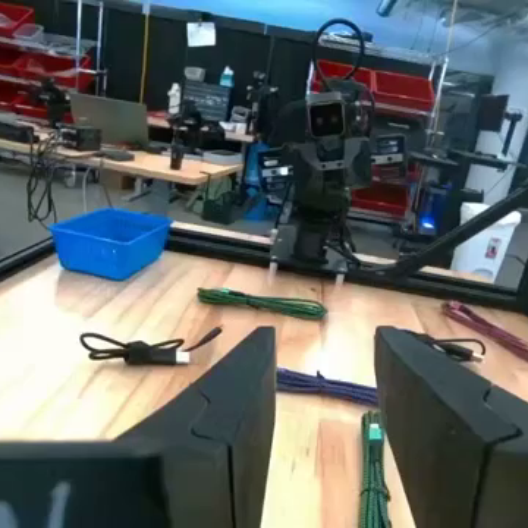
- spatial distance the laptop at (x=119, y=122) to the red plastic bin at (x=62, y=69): 267.3 cm.
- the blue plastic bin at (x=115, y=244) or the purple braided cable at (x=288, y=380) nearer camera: The purple braided cable.
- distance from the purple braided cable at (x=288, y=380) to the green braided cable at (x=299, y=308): 17.2 cm.
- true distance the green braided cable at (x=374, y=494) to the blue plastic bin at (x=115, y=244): 42.5 cm.
